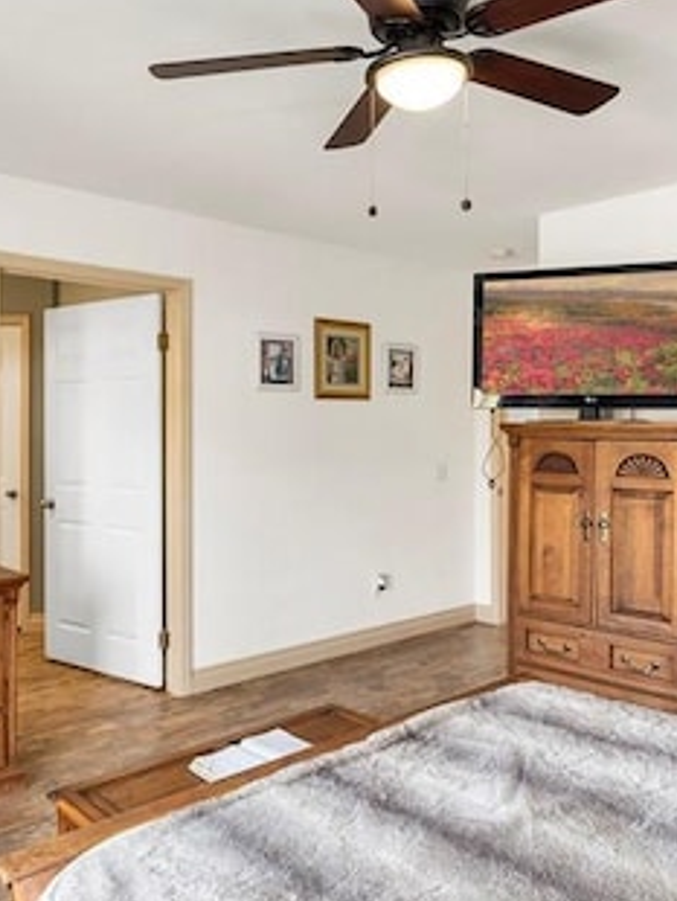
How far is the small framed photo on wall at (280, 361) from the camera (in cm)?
452.0
